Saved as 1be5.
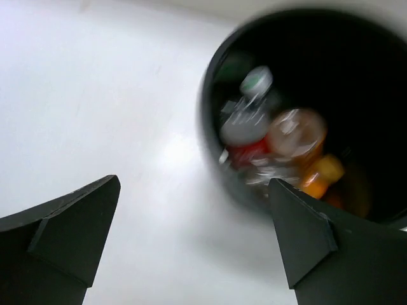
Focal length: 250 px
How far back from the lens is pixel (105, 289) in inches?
Around 17.3 inches.
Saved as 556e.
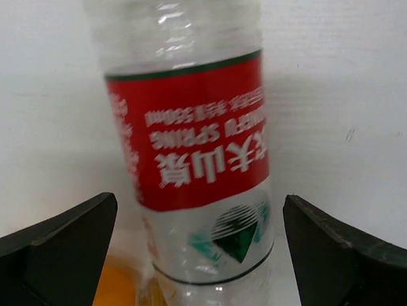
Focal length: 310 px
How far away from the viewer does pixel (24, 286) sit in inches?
Around 3.0 inches.
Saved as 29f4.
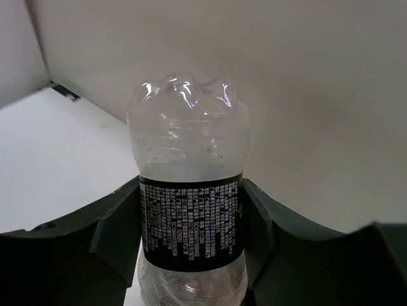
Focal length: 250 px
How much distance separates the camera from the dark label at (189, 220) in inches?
Around 5.5 inches.
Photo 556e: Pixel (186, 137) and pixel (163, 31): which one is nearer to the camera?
Pixel (186, 137).
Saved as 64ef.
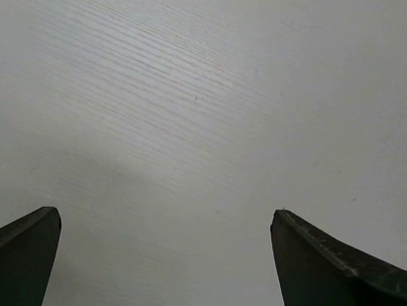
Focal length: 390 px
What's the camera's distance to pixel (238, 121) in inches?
Around 12.7 inches.
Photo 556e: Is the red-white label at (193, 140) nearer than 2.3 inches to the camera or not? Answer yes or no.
No.
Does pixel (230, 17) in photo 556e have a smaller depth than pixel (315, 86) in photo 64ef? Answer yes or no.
Yes.
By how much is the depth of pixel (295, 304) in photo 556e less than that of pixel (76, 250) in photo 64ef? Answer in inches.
2.8 inches.
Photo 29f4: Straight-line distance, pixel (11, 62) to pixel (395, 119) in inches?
Around 38.2 inches.
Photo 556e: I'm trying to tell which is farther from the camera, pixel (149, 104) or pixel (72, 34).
Pixel (72, 34).
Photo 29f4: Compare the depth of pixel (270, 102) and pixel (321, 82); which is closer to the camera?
Pixel (321, 82).
